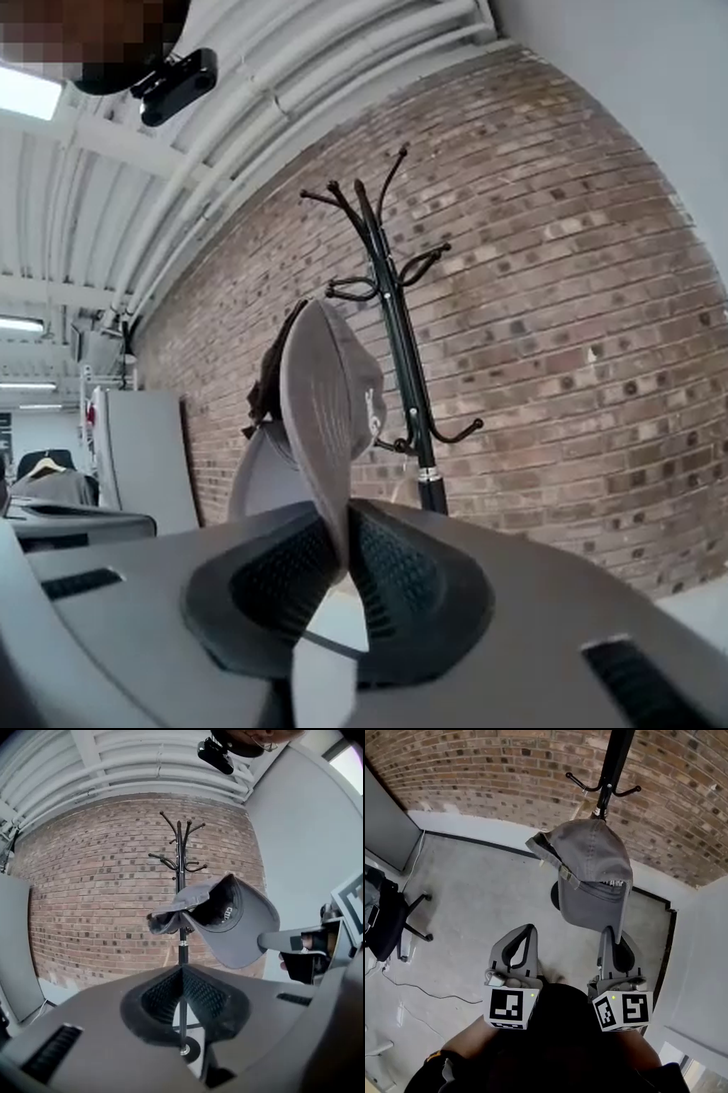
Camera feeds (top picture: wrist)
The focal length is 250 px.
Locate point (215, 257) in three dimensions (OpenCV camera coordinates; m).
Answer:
(-1.044, -0.763, 1.513)

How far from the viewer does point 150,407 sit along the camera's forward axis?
1.33m

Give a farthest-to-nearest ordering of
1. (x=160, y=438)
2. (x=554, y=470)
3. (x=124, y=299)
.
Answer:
(x=124, y=299) → (x=160, y=438) → (x=554, y=470)

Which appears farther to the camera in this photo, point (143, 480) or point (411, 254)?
point (143, 480)

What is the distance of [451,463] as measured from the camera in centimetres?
71.2

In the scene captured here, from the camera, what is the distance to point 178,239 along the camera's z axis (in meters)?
1.49

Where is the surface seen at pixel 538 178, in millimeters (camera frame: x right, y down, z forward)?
(572, -602, 619)

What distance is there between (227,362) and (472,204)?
4.553 feet

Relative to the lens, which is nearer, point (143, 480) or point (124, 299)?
point (143, 480)

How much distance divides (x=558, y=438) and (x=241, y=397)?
135.5 cm

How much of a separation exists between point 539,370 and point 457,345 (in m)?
0.25

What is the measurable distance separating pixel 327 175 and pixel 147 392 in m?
1.74

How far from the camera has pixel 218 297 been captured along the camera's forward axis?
1429 millimetres

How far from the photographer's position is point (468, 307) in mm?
722

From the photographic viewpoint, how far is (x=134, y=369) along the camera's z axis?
236.1cm

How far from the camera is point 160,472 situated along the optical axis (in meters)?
1.26

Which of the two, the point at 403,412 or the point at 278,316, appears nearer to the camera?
the point at 403,412

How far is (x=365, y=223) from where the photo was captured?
0.59 meters

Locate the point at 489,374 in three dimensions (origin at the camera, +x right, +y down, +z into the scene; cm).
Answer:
(36.5, 3.0, 68.3)

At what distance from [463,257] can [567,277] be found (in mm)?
314

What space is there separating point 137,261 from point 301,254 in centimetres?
160.7

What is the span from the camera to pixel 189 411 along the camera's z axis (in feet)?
5.05

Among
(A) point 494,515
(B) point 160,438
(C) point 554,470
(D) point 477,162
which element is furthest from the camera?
(B) point 160,438
